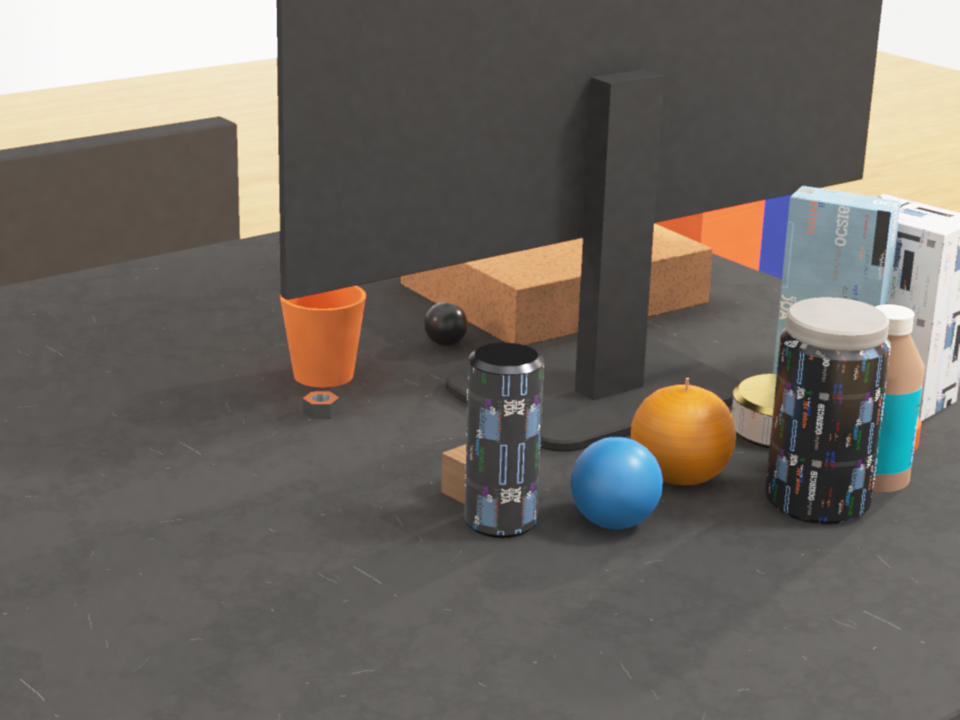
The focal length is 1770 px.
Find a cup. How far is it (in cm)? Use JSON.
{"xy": [324, 335], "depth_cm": 149.4}
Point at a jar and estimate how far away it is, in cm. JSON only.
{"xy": [827, 410], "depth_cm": 126.9}
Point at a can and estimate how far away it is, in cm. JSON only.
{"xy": [503, 439], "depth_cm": 124.1}
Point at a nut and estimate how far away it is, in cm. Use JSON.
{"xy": [321, 405], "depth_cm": 145.4}
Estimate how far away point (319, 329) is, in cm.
149.1
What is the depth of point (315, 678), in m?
1.10
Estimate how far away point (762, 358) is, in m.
1.61
